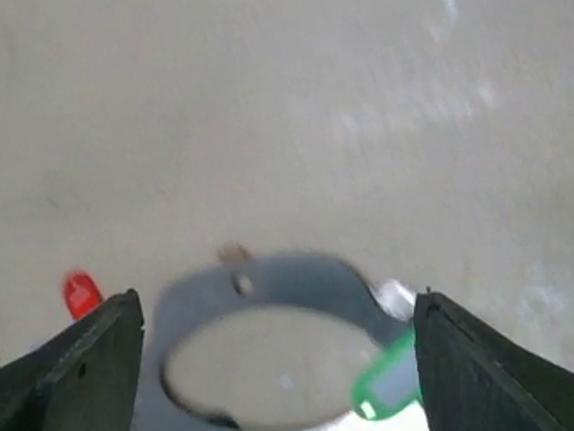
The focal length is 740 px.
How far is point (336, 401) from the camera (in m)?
0.278
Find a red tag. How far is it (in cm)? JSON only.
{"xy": [75, 285], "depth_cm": 35.0}
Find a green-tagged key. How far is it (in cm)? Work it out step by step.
Pixel: (387, 387)
Opposite edges: (375, 360), (410, 402)
Size in the image = √((410 - 375)² + (402 - 360)²) = 55 px
True size ≈ 1.9 cm
Distance = focal length · true size / size in the image = 740 · 1.9 / 55 = 25.6 cm
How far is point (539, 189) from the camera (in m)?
0.227
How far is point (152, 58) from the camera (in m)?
0.306
